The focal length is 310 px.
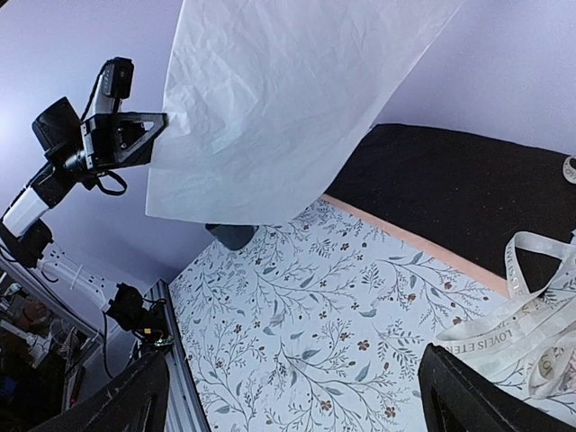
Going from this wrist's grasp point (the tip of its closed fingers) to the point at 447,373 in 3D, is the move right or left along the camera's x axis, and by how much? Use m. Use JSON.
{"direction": "right", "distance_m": 0.047}

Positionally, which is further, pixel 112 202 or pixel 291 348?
pixel 112 202

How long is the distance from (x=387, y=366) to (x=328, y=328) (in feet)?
0.383

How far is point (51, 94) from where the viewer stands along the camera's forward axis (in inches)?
23.26

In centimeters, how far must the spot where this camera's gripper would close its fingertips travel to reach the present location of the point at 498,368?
30.2

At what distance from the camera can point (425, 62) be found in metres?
0.505

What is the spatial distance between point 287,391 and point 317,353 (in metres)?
0.072

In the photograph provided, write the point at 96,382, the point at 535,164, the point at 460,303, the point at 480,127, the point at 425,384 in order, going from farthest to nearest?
the point at 96,382, the point at 480,127, the point at 535,164, the point at 460,303, the point at 425,384

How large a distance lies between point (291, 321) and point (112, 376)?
0.563 metres

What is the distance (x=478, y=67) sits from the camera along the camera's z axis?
0.414 m

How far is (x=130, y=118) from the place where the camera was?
1.040ft

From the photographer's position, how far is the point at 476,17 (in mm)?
343

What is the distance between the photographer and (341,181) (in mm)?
685

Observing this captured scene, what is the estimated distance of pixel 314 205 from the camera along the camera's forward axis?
68.7cm

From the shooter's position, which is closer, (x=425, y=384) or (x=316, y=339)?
(x=425, y=384)

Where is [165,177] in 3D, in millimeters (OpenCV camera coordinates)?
(-158, -47, 366)

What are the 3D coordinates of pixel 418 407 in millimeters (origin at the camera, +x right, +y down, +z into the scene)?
(146, 218, 280)

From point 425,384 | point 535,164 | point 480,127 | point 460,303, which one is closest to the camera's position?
point 425,384

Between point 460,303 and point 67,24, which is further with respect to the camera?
point 67,24

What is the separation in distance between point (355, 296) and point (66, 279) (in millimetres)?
587

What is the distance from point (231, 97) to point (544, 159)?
1.610 ft

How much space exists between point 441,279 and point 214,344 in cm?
42.1

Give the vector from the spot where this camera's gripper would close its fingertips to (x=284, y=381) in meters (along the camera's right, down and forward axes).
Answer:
(-0.008, 0.193, 0.315)

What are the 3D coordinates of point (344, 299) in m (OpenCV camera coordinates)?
(0.084, 0.130, 0.459)

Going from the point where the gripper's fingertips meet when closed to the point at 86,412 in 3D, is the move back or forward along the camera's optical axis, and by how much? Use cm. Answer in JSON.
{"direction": "back", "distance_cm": 4.0}

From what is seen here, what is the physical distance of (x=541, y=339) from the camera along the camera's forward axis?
0.234 meters

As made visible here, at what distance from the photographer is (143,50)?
0.663 metres
